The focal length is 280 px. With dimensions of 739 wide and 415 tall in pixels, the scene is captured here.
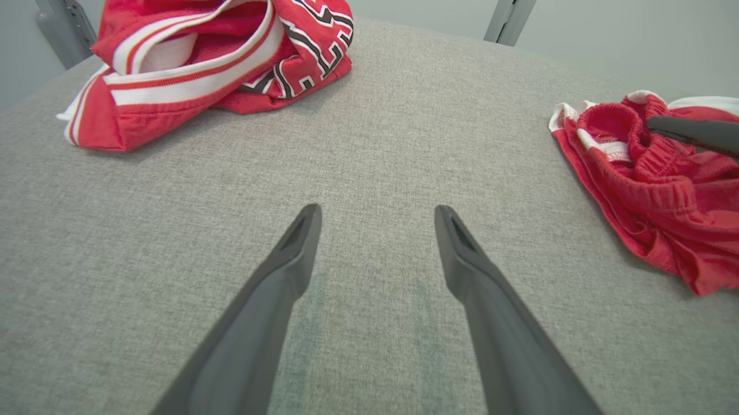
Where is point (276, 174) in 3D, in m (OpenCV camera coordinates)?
(-0.054, -0.014, 0.164)

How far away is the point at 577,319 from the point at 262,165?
0.611ft

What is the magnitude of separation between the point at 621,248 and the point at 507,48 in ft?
0.962

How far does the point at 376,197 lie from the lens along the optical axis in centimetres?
16.3

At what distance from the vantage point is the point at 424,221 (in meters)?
0.158

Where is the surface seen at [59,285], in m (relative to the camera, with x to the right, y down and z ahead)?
(-0.137, 0.038, 0.118)

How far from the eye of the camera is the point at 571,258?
156 millimetres

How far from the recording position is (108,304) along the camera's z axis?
4.60 inches

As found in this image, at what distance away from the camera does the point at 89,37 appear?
661 millimetres

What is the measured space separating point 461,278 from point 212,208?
129 mm

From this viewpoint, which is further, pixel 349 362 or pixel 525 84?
pixel 525 84

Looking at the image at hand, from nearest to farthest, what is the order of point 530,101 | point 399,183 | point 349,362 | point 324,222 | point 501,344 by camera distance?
point 501,344 → point 349,362 → point 324,222 → point 399,183 → point 530,101

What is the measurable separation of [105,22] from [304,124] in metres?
0.131

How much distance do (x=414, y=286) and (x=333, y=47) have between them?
0.163 m

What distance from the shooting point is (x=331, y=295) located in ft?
0.429

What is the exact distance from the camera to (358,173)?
17.2cm

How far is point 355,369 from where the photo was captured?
117 millimetres

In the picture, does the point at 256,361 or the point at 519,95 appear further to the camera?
the point at 519,95

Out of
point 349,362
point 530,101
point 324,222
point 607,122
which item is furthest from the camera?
point 530,101

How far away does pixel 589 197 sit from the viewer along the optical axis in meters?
0.184

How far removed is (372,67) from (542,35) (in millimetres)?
585

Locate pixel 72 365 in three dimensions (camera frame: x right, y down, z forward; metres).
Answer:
(-0.118, 0.066, 0.104)

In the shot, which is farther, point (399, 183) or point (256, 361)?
point (399, 183)
